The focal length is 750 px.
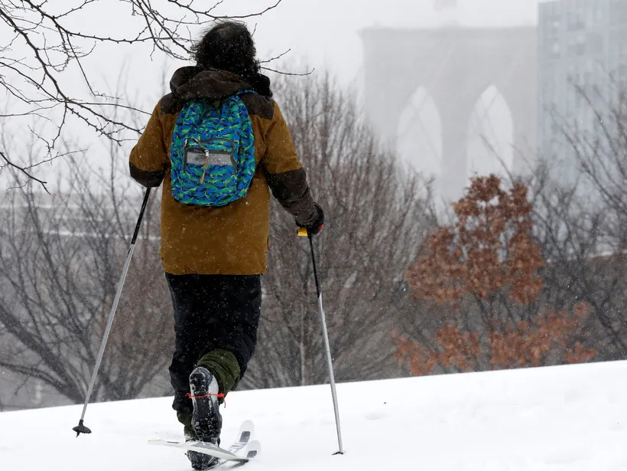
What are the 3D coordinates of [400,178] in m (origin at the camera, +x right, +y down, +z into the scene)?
(2.19, -1.45, 18.95)

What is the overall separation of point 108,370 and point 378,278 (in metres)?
6.43

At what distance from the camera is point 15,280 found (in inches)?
808

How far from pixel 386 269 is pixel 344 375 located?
252 centimetres

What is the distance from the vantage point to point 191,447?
2478 mm

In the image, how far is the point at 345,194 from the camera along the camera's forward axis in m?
15.9

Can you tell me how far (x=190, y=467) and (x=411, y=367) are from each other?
44.1 ft

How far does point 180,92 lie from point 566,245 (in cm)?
1805

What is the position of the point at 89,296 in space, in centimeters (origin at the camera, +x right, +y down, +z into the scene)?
(-538, 147, 1821)

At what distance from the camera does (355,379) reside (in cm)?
1671

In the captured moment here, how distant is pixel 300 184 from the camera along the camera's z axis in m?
2.75

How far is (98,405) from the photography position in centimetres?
448

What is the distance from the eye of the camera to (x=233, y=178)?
2586mm

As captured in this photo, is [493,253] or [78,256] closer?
[493,253]

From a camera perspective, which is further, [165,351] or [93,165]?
[93,165]

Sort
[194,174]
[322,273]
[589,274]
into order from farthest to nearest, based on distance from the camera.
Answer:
1. [589,274]
2. [322,273]
3. [194,174]

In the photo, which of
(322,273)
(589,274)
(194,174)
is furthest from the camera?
(589,274)

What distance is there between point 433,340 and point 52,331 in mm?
9381

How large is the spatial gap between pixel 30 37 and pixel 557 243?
56.9ft

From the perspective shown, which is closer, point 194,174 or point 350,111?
point 194,174

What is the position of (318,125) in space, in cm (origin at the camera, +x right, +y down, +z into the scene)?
(11, -233, 1590)

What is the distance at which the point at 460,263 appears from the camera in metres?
15.5

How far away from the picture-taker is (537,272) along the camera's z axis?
1821 cm
